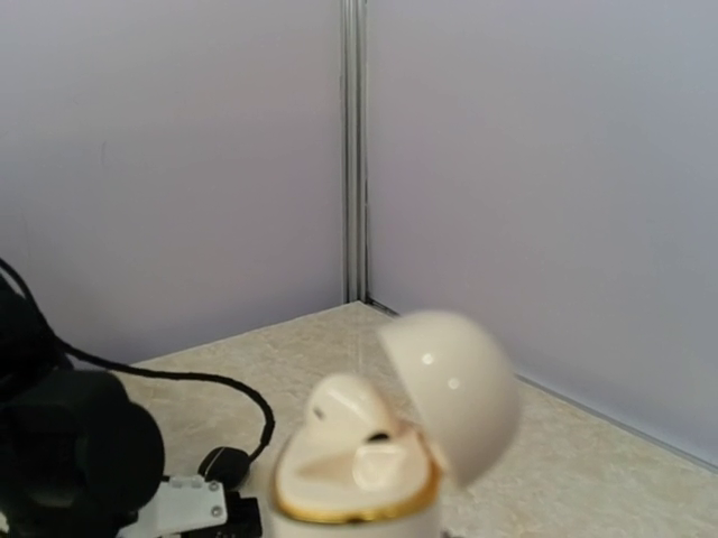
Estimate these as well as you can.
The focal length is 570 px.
Range to the spot at (x=696, y=308)?
approx. 22.0 inches
Estimate depth: the spot at (x=342, y=447).
approx. 3.4 inches
Let me know how far beyond the spot at (x=601, y=119) the spot at (x=303, y=249) sits along the viewing direction.
approx. 14.3 inches
Estimate depth: the spot at (x=415, y=52).
approx. 32.3 inches
